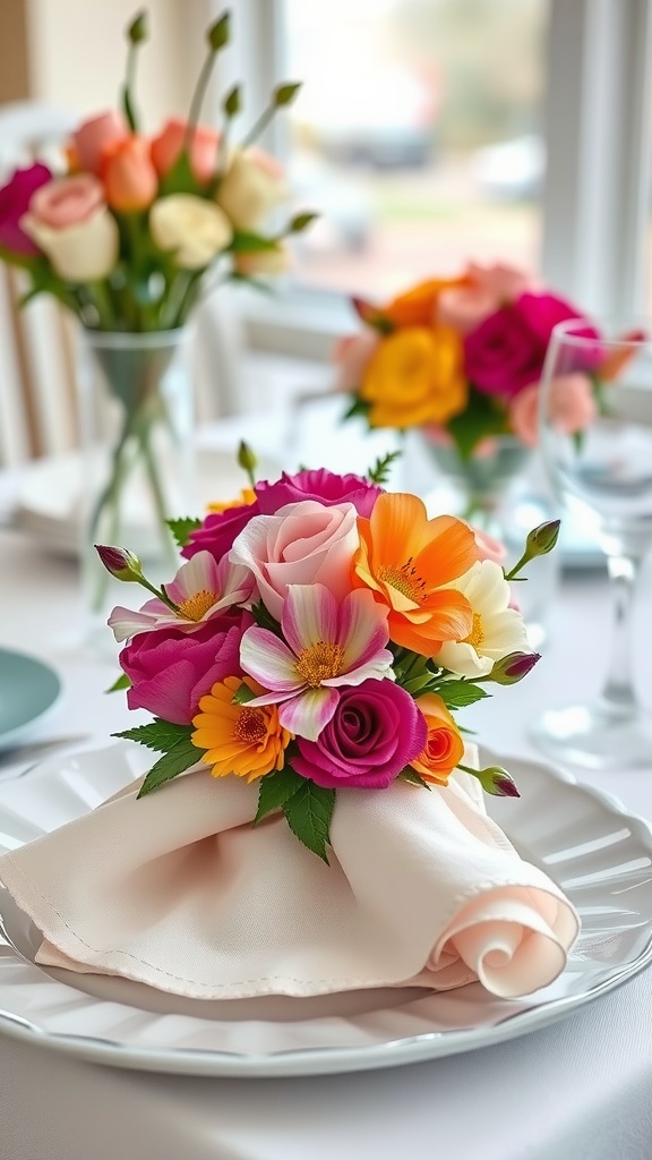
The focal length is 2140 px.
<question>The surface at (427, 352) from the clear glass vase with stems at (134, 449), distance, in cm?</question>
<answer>18.3 centimeters</answer>
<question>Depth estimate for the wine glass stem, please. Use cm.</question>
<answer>107.1 centimeters</answer>
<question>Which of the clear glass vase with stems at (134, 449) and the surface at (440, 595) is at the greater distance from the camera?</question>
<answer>the clear glass vase with stems at (134, 449)</answer>
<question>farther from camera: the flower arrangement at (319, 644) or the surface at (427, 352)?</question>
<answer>the surface at (427, 352)</answer>
